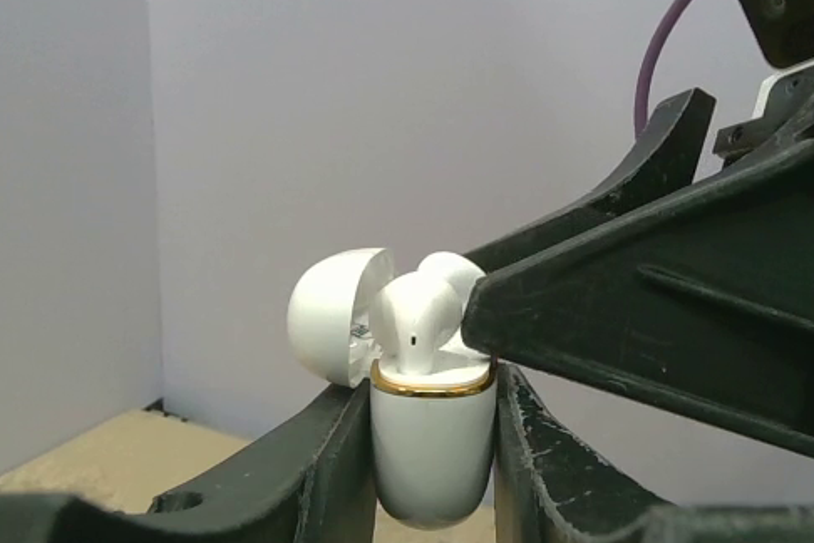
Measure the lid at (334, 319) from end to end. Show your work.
Actual size ~ 2.3 cm
Edges: (323, 377), (349, 251)
Apparent size = sqrt((349 - 323)**2 + (377 - 251)**2) = 129 px
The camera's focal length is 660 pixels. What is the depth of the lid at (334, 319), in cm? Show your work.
Distance = focal length * actual size / apparent size = 660 * 2.3 / 129 = 11.8 cm
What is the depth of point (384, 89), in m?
0.684
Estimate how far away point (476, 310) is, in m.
0.116
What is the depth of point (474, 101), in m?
0.656
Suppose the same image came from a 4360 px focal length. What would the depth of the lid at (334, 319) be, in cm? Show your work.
Distance = focal length * actual size / apparent size = 4360 * 2.3 / 129 = 77.7 cm
